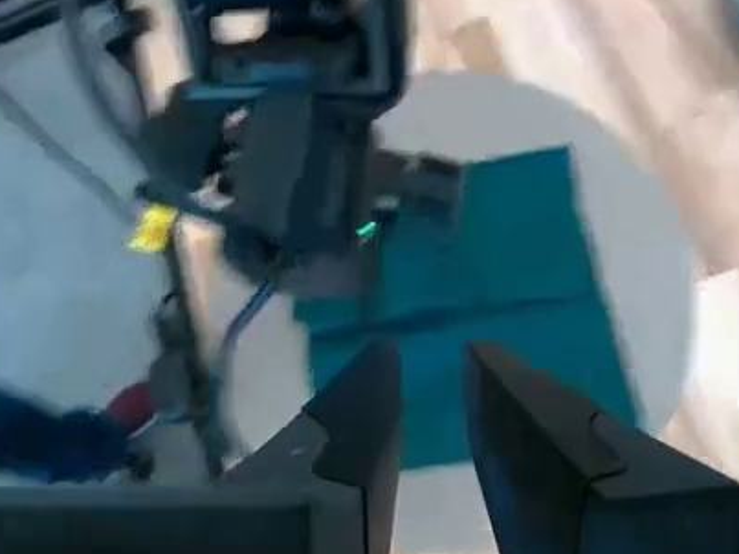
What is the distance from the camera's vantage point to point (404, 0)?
0.681 feet

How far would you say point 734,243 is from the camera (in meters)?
0.43

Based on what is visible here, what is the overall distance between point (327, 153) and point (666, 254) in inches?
12.71

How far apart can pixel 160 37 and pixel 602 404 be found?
526 millimetres

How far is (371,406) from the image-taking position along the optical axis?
7.5cm

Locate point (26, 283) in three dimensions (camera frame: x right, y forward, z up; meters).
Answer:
(-0.889, 1.546, -0.016)

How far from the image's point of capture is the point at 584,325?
1.406 feet

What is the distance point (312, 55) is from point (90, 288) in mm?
1459

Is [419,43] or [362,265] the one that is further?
[419,43]

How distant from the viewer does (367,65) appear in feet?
0.71

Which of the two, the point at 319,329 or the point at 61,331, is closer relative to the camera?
the point at 319,329

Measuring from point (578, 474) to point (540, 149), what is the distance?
0.45 m

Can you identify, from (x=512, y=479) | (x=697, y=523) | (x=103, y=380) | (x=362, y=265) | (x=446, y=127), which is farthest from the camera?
(x=103, y=380)

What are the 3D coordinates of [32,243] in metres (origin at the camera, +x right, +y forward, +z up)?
(-0.892, 1.574, 0.090)

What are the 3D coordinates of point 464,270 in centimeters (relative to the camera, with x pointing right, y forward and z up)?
(7.4, 46.1, 0.5)

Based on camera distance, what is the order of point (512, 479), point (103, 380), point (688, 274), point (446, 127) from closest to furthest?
point (512, 479)
point (688, 274)
point (446, 127)
point (103, 380)

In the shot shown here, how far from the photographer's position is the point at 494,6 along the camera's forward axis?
519 mm

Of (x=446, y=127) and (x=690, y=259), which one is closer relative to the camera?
(x=690, y=259)

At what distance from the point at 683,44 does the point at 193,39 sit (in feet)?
1.39

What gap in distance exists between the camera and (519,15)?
1.676 feet

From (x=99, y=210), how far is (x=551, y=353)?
1.42 m

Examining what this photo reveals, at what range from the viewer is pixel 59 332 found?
4.878ft

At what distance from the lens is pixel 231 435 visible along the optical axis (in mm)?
472
